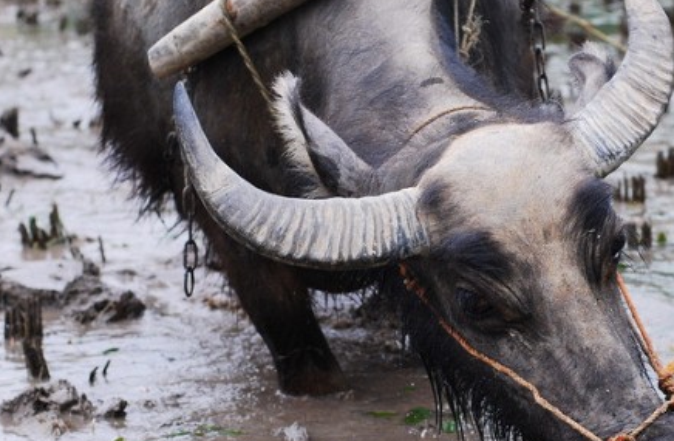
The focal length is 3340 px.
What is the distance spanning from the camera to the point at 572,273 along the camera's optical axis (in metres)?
6.84

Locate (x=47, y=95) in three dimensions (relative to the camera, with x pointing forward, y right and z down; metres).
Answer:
(19.80, -1.72, -0.74)

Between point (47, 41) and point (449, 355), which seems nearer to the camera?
point (449, 355)

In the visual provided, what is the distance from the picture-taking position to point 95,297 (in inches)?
455

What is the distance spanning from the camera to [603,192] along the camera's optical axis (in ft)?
23.1

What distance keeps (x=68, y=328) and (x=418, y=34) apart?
130 inches

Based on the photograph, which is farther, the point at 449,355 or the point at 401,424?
the point at 401,424

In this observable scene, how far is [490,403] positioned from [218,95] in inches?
91.0

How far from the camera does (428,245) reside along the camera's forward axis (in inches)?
280

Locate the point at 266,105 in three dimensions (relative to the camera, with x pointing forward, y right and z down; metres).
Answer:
(9.01, -0.19, -0.31)

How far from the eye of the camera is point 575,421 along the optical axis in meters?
6.68

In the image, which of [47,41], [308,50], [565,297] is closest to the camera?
[565,297]

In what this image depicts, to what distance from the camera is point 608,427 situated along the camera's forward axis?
258 inches

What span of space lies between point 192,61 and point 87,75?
11.6 m

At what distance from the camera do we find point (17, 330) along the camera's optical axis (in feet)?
35.4

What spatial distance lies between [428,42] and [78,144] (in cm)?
884

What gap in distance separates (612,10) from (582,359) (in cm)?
1974

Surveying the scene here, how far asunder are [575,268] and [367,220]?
1.63 feet

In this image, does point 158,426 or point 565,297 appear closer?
point 565,297

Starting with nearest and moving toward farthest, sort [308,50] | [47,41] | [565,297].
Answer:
[565,297] → [308,50] → [47,41]

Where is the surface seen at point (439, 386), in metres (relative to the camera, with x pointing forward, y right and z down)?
(7.63, 0.24, 0.38)

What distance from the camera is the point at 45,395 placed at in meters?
9.35

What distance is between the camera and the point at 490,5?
31.3 feet
